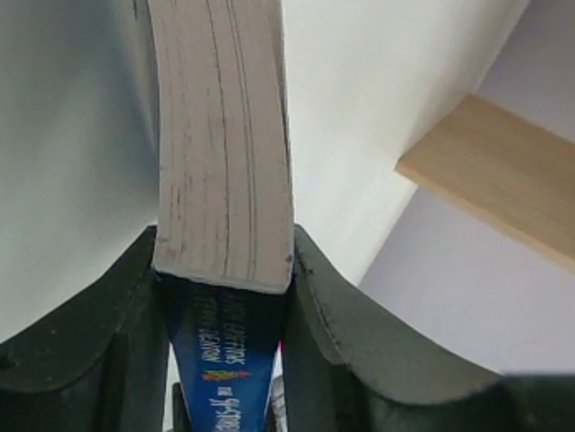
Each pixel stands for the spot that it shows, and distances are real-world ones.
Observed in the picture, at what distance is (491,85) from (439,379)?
89.1 centimetres

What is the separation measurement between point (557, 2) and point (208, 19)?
32.69 inches

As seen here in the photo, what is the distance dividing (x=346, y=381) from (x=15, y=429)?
0.099 feet

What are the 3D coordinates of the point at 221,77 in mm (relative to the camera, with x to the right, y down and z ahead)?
(-13, -28, 128)

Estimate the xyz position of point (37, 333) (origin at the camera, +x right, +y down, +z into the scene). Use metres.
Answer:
(-0.033, 0.016, 0.085)

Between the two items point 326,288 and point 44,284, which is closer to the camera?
point 326,288

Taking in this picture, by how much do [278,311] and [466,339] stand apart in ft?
2.664

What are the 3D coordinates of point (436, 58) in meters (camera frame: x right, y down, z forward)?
(0.135, -0.144, 0.599)

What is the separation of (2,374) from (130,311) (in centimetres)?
2.7

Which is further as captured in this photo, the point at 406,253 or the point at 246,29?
the point at 406,253

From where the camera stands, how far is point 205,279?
11.4 cm

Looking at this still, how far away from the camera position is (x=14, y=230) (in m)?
0.237

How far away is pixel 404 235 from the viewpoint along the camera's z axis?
0.900m

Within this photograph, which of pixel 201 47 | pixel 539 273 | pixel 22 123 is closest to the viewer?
pixel 201 47

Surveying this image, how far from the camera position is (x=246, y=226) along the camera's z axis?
0.117 m

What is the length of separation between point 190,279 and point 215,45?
4.9 centimetres

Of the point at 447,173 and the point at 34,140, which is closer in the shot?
the point at 34,140

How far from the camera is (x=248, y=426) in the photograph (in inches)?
6.26

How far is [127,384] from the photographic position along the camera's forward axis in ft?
0.264

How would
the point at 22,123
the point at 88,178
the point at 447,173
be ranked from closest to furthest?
the point at 22,123 → the point at 88,178 → the point at 447,173

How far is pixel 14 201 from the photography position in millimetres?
228

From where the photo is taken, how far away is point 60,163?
0.780 ft

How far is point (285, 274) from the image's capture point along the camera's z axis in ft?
0.366
